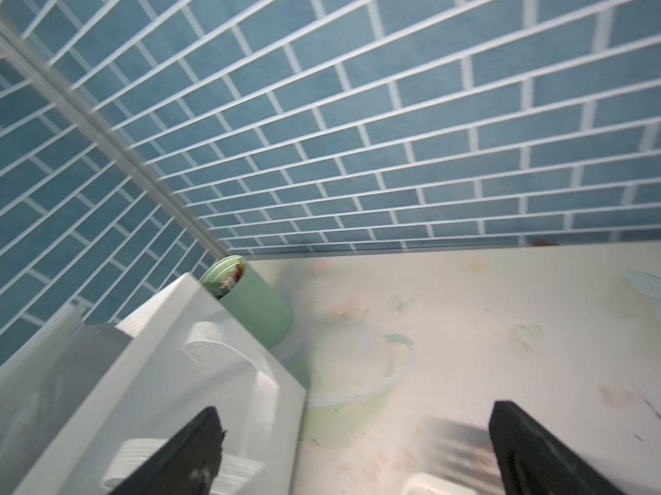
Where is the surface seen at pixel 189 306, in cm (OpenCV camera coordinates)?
(-15.0, 6.1, 31.1)

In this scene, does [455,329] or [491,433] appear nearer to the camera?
[491,433]

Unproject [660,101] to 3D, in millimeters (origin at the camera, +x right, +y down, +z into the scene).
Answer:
(358, -148, 279)

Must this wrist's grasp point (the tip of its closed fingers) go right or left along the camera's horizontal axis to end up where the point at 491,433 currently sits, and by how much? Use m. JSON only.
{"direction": "right", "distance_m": 0.049}

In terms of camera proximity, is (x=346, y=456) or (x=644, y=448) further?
(x=346, y=456)

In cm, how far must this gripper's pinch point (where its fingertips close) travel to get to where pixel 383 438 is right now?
34.7

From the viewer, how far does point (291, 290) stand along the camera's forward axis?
658 mm

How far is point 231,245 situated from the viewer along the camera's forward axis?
87.3cm

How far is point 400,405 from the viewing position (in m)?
0.391

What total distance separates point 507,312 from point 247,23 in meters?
0.537

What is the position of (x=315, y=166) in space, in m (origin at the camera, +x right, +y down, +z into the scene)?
(-0.025, -0.142, 0.536)

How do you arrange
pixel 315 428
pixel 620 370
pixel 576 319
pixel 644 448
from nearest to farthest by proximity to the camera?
pixel 644 448
pixel 620 370
pixel 576 319
pixel 315 428

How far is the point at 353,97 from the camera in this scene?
0.416 meters

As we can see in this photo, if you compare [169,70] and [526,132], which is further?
[169,70]

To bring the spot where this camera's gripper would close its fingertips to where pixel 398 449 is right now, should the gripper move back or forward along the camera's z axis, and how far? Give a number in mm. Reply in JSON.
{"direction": "forward", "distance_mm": 265}

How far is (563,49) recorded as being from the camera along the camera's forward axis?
0.940ft

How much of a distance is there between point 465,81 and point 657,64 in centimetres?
18.2

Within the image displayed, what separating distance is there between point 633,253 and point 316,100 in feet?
1.700

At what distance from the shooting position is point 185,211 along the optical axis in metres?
0.810

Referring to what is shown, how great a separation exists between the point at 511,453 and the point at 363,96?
16.65 inches

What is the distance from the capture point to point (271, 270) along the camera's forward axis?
2.437 feet

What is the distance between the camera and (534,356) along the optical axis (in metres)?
0.351

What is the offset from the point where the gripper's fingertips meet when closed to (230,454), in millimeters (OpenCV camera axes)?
(-113, 153, 205)

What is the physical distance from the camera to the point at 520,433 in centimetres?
7.2

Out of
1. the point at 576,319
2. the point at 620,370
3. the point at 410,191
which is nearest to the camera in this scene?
the point at 620,370

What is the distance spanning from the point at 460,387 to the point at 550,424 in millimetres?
103

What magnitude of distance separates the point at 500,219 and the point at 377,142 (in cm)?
24.6
